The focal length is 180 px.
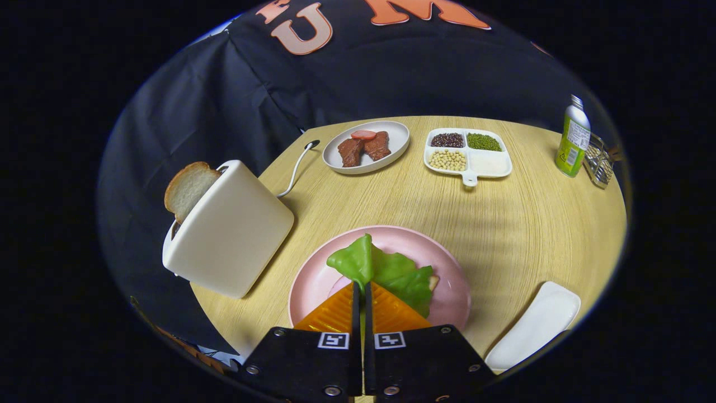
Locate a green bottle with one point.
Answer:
(573,137)

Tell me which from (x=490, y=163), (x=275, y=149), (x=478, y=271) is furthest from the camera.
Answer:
(x=275, y=149)

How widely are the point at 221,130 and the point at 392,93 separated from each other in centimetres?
85.5

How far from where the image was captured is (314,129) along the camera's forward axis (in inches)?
27.41

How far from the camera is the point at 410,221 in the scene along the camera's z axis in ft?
0.828

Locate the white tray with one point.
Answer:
(537, 324)

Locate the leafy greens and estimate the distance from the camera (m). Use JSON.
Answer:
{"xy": [386, 270], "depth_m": 0.158}

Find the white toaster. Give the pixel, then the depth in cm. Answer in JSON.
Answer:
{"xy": [232, 229], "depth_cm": 20.8}

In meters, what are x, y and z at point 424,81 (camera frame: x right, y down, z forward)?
(0.196, -0.470, 0.433)

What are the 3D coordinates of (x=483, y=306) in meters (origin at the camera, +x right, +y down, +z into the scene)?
(0.131, 0.122, 0.142)

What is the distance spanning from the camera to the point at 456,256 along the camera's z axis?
0.641 feet

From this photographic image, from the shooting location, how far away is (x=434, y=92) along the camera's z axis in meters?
0.453

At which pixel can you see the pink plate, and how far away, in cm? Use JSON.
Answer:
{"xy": [453, 280], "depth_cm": 16.1}

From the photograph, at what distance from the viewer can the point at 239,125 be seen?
71.7 cm

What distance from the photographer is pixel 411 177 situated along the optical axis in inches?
12.16

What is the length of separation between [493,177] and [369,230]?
0.731 ft

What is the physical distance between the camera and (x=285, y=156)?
59.2 centimetres

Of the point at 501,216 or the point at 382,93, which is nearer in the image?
the point at 501,216

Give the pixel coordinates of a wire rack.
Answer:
(599, 159)

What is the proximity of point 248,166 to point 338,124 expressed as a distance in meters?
0.603

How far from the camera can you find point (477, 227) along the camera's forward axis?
0.208 meters

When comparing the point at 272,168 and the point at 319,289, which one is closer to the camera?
the point at 319,289

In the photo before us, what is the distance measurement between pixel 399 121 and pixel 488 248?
46.5cm
